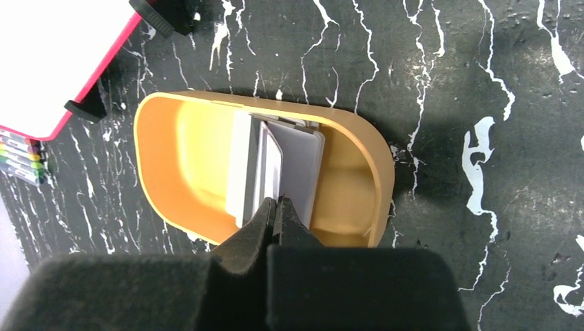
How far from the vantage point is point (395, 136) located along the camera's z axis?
171 millimetres

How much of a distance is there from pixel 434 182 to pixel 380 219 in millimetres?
40

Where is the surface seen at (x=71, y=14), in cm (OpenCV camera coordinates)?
(-16.1, -11.2, 21.5)

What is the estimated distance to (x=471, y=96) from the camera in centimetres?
14.7

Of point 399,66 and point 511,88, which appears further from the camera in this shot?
point 399,66

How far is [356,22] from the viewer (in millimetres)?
165

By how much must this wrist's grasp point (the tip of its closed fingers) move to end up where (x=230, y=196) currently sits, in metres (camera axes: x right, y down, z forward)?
(-0.038, 0.003, 0.072)

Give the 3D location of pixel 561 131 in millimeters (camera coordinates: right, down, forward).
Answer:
(121, -17, 133)

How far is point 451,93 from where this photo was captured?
0.15 meters

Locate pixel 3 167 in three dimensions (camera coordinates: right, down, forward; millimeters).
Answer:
(-488, -2, 498)

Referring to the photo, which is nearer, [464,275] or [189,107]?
[464,275]

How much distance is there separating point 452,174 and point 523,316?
87 mm

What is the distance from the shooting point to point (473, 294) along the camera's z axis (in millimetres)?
172

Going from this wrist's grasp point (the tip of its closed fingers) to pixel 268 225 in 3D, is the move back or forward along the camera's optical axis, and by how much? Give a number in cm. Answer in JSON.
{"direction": "back", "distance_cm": 4.6}

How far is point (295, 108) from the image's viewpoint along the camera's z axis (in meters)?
0.17

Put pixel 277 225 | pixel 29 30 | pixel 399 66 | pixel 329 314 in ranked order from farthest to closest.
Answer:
pixel 29 30 > pixel 399 66 > pixel 277 225 > pixel 329 314

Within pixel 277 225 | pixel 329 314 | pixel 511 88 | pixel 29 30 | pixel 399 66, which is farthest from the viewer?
pixel 29 30

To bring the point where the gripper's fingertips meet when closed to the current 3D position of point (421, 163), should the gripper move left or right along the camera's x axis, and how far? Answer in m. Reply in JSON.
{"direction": "right", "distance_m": 0.080}

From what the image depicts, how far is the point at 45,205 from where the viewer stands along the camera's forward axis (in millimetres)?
488

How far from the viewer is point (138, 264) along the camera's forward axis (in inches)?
1.28

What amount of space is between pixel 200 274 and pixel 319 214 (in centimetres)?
17.6

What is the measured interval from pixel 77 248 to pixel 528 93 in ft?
1.90

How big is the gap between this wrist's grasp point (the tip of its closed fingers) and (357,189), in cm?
6.3

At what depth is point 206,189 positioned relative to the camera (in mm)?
260

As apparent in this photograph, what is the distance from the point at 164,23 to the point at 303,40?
0.331ft

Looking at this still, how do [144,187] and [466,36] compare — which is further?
[144,187]

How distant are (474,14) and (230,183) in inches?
6.86
